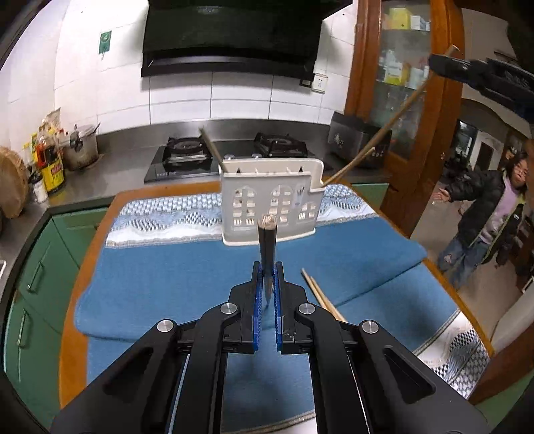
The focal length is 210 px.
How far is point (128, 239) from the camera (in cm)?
34.6
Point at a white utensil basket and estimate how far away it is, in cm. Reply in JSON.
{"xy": [272, 207], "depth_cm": 34.9}
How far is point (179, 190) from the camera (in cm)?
54.6
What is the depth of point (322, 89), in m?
1.046
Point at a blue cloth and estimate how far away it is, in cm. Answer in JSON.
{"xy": [174, 267], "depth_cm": 31.4}
